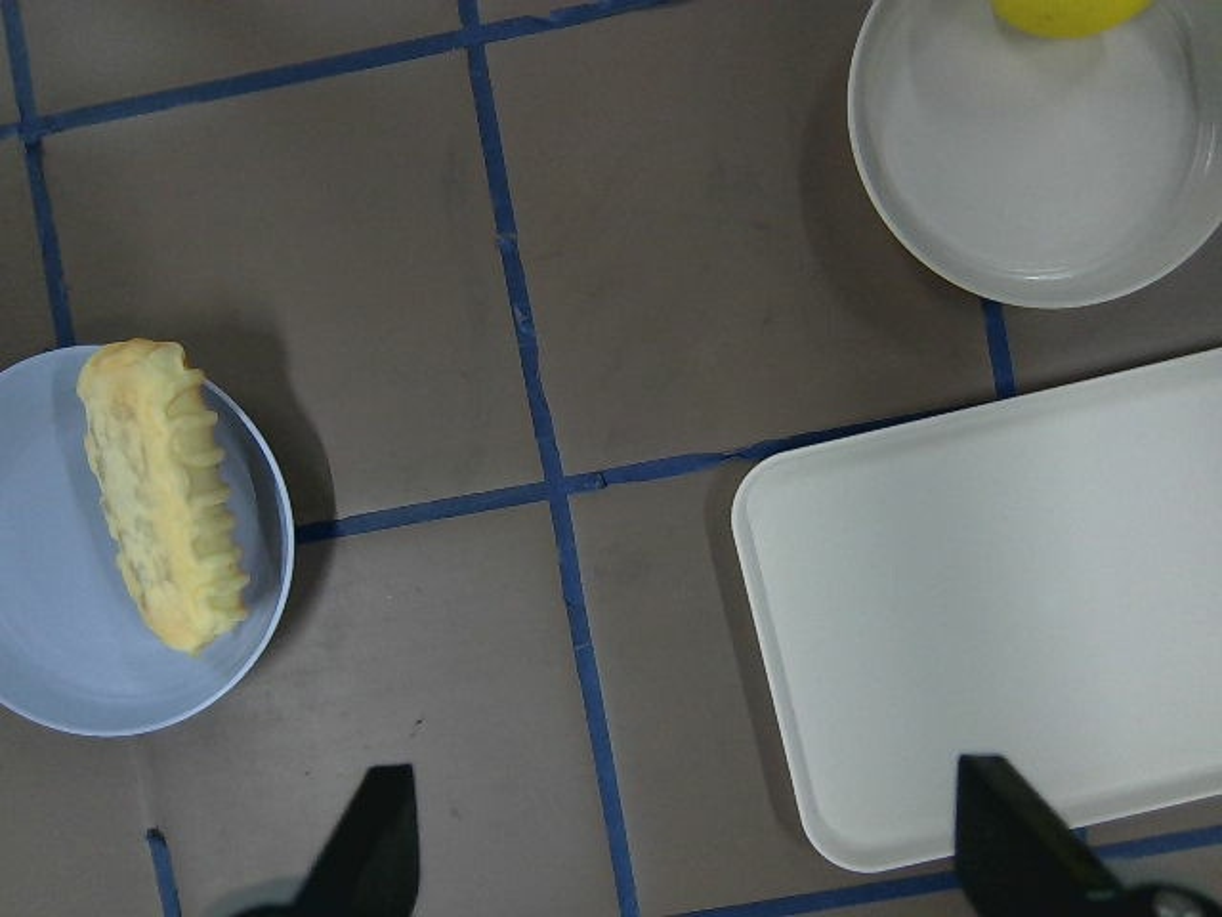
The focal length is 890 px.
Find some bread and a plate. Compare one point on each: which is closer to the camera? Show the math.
Bread: at (168, 493), depth ≈ 41.2 cm
Plate: at (75, 652), depth ≈ 47.5 cm
Compare the depths: 41.2 < 47.5
Closer to the camera: bread
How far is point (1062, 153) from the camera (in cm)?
44.7
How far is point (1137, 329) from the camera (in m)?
0.453
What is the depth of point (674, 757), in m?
0.469
